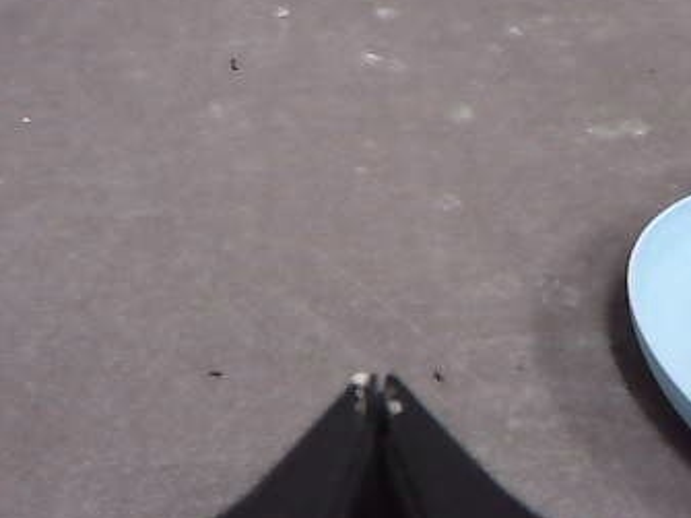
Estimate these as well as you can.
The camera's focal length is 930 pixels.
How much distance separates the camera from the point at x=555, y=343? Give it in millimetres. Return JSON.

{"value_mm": 322}

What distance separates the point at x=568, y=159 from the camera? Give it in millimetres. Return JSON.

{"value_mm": 430}

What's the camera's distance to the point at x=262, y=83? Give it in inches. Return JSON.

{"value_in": 19.0}

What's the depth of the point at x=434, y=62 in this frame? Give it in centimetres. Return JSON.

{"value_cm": 51.1}

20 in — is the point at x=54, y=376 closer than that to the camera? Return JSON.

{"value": true}

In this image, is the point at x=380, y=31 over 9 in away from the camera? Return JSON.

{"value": true}

